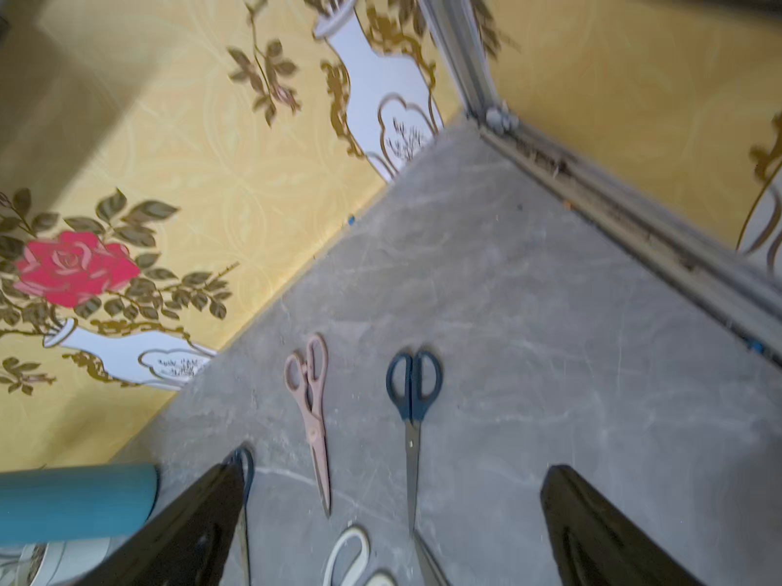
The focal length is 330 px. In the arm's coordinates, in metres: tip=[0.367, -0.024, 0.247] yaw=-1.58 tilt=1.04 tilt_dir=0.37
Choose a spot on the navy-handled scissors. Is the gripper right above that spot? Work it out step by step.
Navy-handled scissors: at (412, 404)
Spot straight below the gripper: (540, 478)
Gap right in the image ≈ -0.116 m
Gap up in the image ≈ 0.065 m
Image right, in the arm's axes = (cos(yaw), sin(yaw)) = (cos(-1.58), sin(-1.58)) = (-0.009, -1.000)
Image up, in the arm's axes = (-sin(yaw), cos(yaw)) = (1.000, -0.009)
Move = gap right · image right + gap up · image up = -0.116 · (-0.009, -1.000) + 0.065 · (1.000, -0.009) = (0.066, 0.115) m
Goal = tip + move = (0.367, -0.024) + (0.066, 0.115) = (0.433, 0.091) m
Length of the move = √(0.066² + 0.115²) = 0.133 m
Lined up (within 0.02 m)? 0.133 ≥ 0.02, so no
